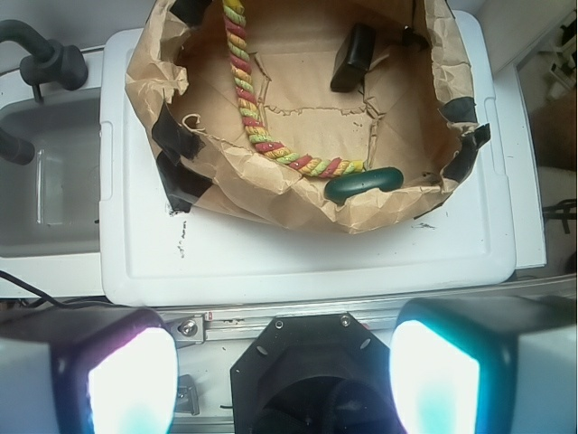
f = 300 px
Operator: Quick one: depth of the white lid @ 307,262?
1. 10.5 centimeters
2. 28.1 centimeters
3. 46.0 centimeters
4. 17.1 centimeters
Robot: 2
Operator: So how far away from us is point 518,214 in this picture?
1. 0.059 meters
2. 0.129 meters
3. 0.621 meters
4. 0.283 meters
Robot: 4
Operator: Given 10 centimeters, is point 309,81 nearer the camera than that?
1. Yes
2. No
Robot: 2
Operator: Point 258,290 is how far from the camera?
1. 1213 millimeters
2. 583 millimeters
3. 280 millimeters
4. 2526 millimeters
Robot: 3
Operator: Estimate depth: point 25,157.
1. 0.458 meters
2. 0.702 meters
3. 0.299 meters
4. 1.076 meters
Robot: 3
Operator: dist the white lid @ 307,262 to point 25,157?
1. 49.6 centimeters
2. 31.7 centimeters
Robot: 2
